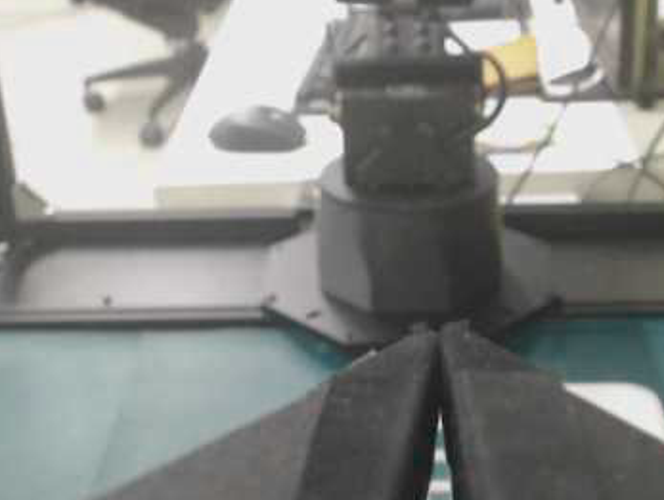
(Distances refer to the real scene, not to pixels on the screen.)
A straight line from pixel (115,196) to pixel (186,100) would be forty-nine centimetres long.
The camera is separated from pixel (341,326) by seventy-five centimetres.
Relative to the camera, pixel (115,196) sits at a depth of two hundred thirty-six centimetres.
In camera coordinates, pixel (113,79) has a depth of two hundred eighty-six centimetres.
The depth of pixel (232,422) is seventy centimetres.
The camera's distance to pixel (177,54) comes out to two hundred eighty-six centimetres.
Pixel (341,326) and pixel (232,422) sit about ten centimetres from each other.
